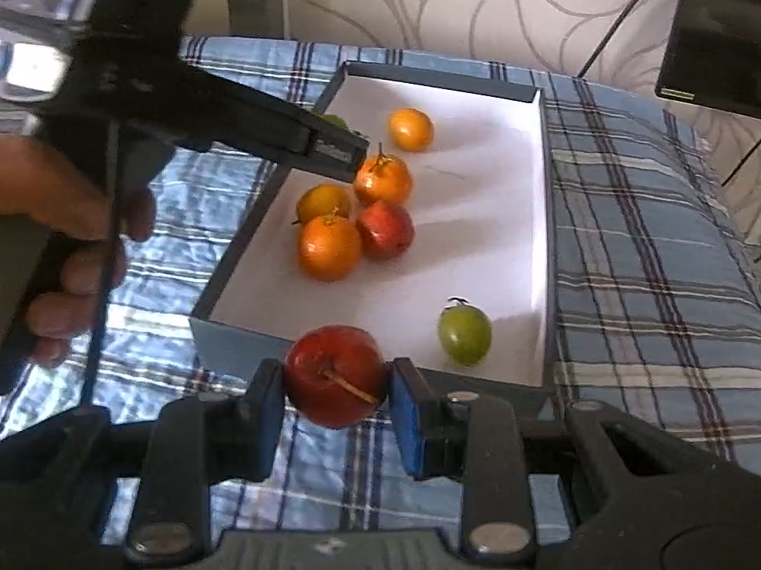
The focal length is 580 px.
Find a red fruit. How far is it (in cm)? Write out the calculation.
Location: (333, 369)
Opposite edges: (318, 328), (351, 424)
Apparent span = sqrt((351 - 318)^2 + (424 - 328)^2) = 102 px
Real span ≈ 2.4 cm
Depth = focal length * real span / apparent span = 580 * 2.4 / 102 = 13.6 cm
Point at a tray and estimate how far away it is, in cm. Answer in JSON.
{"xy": [480, 205], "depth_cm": 39.4}
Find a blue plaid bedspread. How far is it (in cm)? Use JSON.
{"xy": [670, 330], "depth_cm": 30.6}
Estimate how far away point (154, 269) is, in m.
0.352
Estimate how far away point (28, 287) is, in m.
0.165
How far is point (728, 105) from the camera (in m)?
0.553
